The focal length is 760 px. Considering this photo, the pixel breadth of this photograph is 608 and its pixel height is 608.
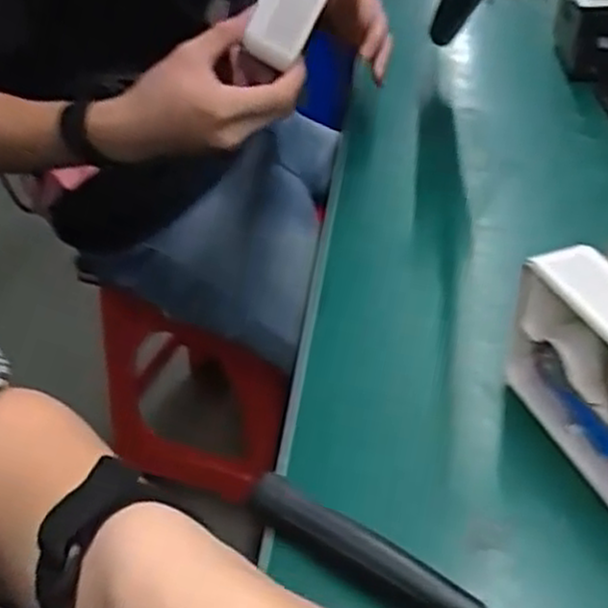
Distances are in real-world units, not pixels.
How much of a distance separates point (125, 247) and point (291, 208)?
207 mm

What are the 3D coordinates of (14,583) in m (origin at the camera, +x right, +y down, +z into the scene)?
(-0.112, 0.109, 0.306)

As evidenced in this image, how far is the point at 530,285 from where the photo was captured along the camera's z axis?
16.82 inches

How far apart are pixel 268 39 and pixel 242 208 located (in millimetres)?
368

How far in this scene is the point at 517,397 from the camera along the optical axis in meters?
0.46

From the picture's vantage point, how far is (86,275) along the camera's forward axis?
105.1cm

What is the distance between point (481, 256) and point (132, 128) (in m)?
0.30

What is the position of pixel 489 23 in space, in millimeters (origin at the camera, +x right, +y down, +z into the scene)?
(249, -375, 1003)

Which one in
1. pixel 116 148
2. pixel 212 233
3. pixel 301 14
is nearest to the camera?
pixel 301 14

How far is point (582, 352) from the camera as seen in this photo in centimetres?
40.4

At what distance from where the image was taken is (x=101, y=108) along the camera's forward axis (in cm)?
63.0

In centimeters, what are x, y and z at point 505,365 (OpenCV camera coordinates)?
(12.8, 3.8, 47.8)

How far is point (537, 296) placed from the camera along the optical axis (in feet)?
1.40

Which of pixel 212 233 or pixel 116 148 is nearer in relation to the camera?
pixel 116 148

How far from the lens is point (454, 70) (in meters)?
0.87

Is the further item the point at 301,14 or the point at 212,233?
the point at 212,233

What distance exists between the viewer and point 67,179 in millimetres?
910

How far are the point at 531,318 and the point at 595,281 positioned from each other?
4.8 centimetres

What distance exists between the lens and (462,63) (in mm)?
886

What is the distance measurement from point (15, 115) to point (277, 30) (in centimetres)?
26.0

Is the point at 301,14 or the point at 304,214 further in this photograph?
the point at 304,214

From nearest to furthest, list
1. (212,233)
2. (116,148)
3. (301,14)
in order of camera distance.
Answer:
1. (301,14)
2. (116,148)
3. (212,233)

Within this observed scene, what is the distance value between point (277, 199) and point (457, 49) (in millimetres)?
283
